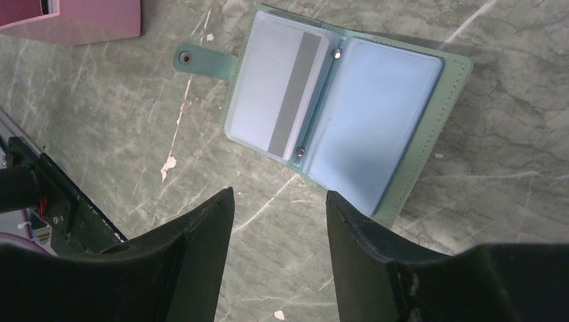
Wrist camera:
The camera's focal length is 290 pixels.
Placing a thin print of this photo face up on a lightbox and looking down, which side would the pink box at 87,27 appear on: left or right?
A. left
B. right
A

Which way should the camera turn, right or left, for the light-blue card holder at 376,114 to leave the frame before whatever is at the centre of the current view does?
A. left
B. right
A

